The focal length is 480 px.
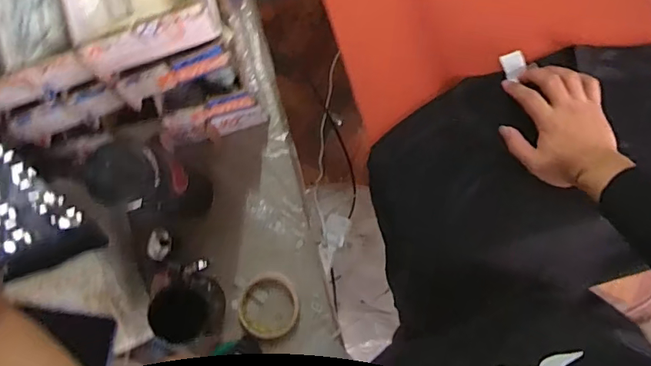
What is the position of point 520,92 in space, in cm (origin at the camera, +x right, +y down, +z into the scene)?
(24.3, -11.3, 59.8)

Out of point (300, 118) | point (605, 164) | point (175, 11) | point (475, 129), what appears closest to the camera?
point (175, 11)

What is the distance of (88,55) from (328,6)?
1.027 ft

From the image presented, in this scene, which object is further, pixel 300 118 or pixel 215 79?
pixel 300 118

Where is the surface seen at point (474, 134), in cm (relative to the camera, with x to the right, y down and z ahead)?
(19.0, -6.2, 61.2)

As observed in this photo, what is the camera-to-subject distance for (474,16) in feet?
2.084

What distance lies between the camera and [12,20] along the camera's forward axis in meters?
0.468

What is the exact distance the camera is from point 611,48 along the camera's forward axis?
613 mm

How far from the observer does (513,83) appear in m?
0.608

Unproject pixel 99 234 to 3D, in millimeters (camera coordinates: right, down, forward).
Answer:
(-312, 71, 662)

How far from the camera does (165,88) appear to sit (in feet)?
2.006

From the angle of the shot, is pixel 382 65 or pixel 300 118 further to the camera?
pixel 300 118

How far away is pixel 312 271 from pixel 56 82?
429mm

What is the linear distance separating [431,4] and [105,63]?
41.1 centimetres

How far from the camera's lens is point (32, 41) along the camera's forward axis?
0.470 m

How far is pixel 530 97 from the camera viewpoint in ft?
1.932

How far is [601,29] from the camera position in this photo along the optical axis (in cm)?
60.8

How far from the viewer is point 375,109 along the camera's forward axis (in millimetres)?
636

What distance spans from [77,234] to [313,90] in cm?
99.4

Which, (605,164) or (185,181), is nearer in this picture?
(605,164)

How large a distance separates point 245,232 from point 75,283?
0.249 metres

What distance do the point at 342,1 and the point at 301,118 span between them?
91.2cm

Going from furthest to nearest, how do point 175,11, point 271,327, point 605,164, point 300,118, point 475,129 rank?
point 300,118, point 271,327, point 475,129, point 605,164, point 175,11
